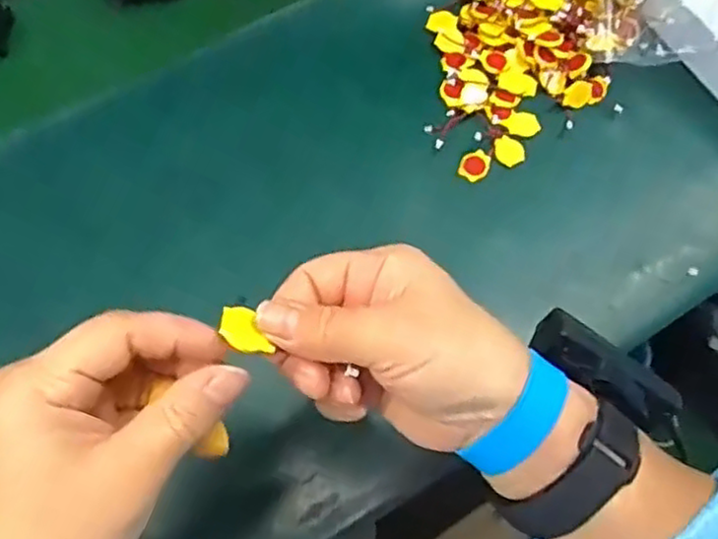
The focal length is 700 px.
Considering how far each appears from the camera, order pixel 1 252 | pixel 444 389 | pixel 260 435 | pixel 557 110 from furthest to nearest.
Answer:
pixel 557 110 → pixel 1 252 → pixel 260 435 → pixel 444 389

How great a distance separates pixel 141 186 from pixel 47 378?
0.26m

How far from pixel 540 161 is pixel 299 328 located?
0.942 feet

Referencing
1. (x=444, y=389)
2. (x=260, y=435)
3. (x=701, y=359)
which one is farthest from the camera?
(x=701, y=359)

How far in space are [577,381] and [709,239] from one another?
0.752ft

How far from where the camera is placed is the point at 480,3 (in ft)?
1.77

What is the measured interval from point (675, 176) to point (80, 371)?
42.1 cm

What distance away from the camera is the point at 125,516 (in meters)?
0.25

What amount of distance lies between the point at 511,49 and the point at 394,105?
10.4 centimetres

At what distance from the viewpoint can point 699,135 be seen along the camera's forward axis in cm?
51.6

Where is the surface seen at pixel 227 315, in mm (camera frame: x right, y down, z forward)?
(-52, 18, 279)

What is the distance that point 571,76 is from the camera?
1.690ft

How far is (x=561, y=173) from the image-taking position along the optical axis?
500 mm

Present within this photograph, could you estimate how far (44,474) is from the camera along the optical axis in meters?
0.24

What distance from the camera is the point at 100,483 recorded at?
0.801 feet

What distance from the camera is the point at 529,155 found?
502 millimetres

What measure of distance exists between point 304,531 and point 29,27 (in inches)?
16.82

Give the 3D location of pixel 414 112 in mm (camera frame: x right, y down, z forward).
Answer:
(40, -114, 510)

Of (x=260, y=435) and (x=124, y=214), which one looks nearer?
(x=260, y=435)

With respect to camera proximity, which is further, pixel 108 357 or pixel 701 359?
pixel 701 359

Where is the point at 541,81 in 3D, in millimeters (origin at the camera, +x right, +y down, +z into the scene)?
(137, -141, 523)

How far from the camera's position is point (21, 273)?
0.46 metres
